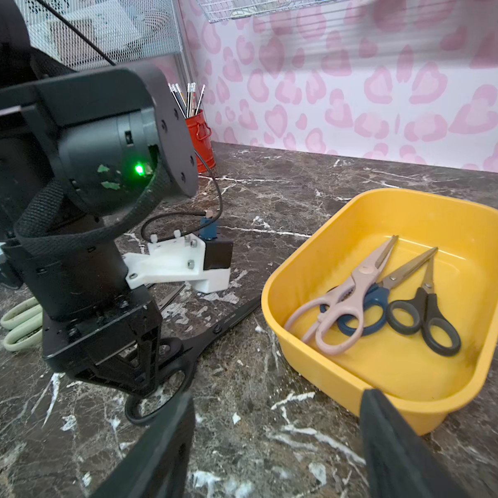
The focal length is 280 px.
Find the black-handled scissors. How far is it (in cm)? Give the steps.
Location: (420, 306)
Endpoints: (389, 324), (438, 308)
Size in pixels = √((438 - 389)² + (324 - 308)²) = 52 px
Actual size ≈ 5.0 cm
Depth = focal length × actual size / size in pixels = 280 × 5.0 / 52 = 26.9 cm
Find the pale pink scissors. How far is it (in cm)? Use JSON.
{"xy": [342, 299], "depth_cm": 28.6}
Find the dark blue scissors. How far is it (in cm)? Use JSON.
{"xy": [379, 293], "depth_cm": 29.2}
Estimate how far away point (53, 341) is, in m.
0.169
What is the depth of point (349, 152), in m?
0.659
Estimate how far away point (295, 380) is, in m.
0.246
